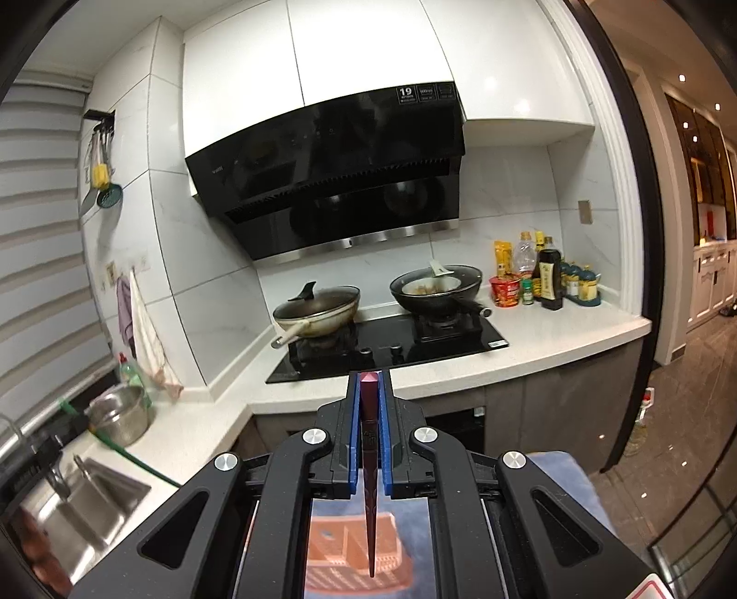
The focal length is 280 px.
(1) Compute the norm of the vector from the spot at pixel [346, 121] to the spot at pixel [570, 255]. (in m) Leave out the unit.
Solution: 1.113
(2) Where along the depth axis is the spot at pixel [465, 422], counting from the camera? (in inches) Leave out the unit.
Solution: 29.5
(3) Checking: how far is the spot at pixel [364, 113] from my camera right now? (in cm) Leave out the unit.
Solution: 68.7
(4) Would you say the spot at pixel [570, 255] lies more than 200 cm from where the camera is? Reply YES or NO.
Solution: NO.
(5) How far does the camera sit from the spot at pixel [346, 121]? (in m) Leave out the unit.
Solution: 0.703
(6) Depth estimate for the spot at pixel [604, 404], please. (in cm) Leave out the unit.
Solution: 71.2
